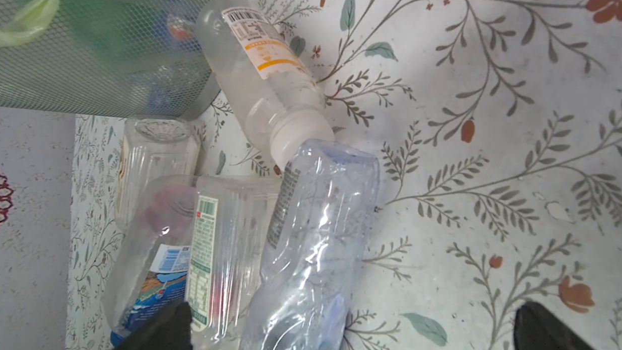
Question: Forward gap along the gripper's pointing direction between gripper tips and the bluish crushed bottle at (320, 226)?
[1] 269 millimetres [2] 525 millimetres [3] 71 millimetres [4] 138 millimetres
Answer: 3

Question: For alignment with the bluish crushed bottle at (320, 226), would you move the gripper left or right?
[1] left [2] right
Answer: 1

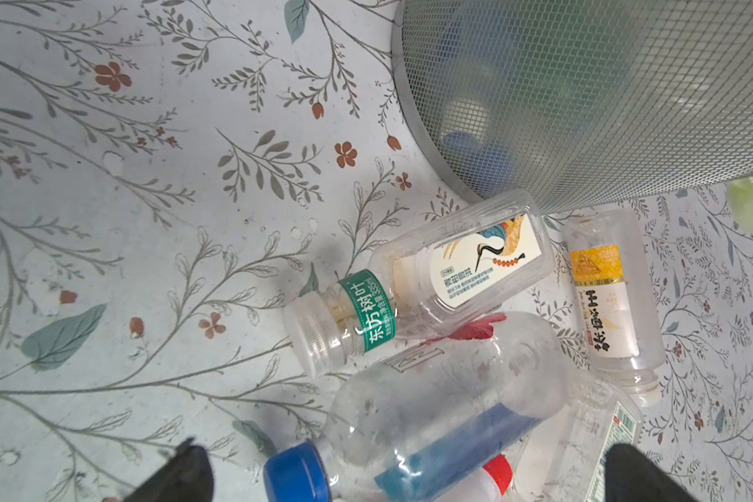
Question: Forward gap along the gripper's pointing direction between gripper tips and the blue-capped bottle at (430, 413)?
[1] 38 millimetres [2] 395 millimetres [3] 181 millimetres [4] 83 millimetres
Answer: 4

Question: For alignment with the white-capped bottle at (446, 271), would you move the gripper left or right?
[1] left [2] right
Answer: 2

